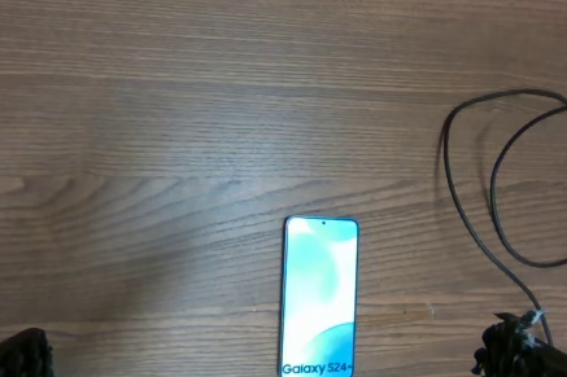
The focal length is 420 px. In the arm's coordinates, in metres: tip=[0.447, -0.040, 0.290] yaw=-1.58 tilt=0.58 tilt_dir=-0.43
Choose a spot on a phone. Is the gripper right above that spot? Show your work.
Phone: pixel (321, 239)
Where the gripper would land: (169, 259)
Error right in the image ≈ 0.143 m
Error up in the image ≈ 0.019 m
Image right, in the arm's axes = (cos(yaw), sin(yaw)) = (cos(-1.58), sin(-1.58)) = (-0.009, -1.000)
Image up, in the arm's axes = (-sin(yaw), cos(yaw)) = (1.000, -0.009)
Move = error right × image right + error up × image up = 0.143 × (-0.009, -1.000) + 0.019 × (1.000, -0.009) = (0.018, -0.143) m
New position = tip + move = (0.447, -0.040) + (0.018, -0.143) = (0.465, -0.183) m
Distance to move = √(0.018² + (-0.143)²) = 0.144 m
Lined up (within 0.02 m)? 0.144 ≥ 0.02, so no
